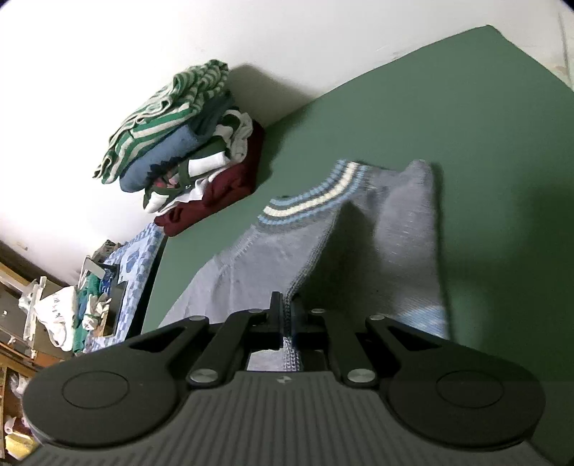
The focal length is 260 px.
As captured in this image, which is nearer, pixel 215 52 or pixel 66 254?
pixel 215 52

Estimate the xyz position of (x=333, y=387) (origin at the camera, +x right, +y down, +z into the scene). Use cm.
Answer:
(1.1, 3.6, 5.4)

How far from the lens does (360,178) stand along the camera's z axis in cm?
27.1

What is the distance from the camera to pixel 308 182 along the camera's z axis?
352 millimetres

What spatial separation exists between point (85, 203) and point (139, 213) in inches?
9.42

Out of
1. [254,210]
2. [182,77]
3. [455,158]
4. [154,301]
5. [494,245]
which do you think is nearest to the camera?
[494,245]

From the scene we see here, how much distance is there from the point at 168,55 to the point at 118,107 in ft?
0.625

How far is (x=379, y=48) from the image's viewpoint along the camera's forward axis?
37.6 centimetres

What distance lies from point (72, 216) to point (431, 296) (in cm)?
116.9

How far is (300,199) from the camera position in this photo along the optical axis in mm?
311

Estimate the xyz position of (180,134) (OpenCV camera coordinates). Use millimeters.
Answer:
(-151, -141, 345)

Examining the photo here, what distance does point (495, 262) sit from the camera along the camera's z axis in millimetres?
159

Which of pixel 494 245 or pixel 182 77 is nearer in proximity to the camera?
pixel 494 245

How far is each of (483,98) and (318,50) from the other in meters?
0.296

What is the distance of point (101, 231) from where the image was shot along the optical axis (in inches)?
35.14

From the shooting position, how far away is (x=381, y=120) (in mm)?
327

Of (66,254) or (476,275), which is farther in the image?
(66,254)

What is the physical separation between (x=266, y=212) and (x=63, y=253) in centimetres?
141.3

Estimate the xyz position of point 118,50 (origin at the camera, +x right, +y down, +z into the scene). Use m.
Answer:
(-0.342, -0.374, 0.369)

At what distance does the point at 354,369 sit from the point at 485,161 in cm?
25.0

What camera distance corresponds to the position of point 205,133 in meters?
0.366

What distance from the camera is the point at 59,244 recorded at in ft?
3.315

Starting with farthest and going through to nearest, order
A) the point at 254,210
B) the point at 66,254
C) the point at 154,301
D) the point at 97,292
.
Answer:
1. the point at 66,254
2. the point at 97,292
3. the point at 154,301
4. the point at 254,210
